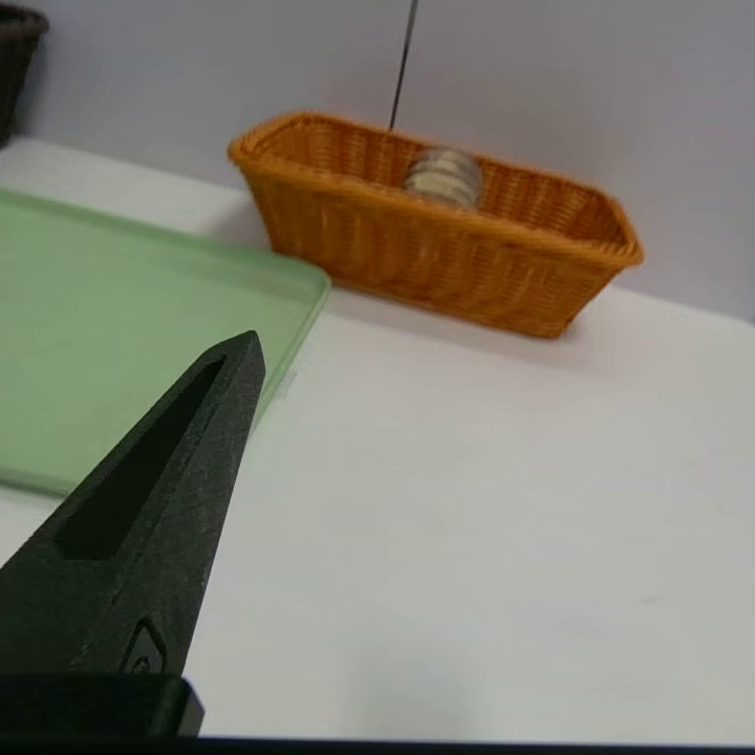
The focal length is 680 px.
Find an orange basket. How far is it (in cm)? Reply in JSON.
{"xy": [504, 265], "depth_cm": 46.3}
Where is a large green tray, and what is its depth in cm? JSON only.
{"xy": [1, 313], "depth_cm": 36.3}
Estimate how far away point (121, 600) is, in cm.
6.9
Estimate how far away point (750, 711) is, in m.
0.261
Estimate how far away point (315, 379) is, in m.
0.389
